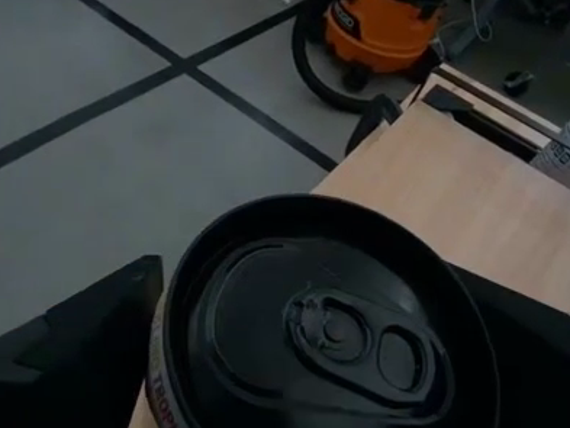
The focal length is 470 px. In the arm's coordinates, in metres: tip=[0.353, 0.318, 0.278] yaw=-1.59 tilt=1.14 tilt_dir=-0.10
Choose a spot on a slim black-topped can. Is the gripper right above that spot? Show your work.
Slim black-topped can: at (324, 351)
Going straight down, the gripper lands at: (294, 280)
Error right in the picture ≈ -0.001 m
Error up in the picture ≈ -0.028 m
Picture right, in the arm's axes = (cos(yaw), sin(yaw)) = (cos(-1.59), sin(-1.59)) = (-0.019, -1.000)
Picture up, in the arm's axes = (-sin(yaw), cos(yaw)) = (1.000, -0.019)
Move = error right · picture right + error up · picture up = -0.001 · (-0.019, -1.000) + (-0.028) · (1.000, -0.019) = (-0.028, 0.002) m
Target = tip + move = (0.353, 0.318) + (-0.028, 0.002) = (0.325, 0.320) m
Length of the move = √((-0.028)² + 0.002²) = 0.028 m
Lined up (within 0.02 m)? 0.028 ≥ 0.02, so no
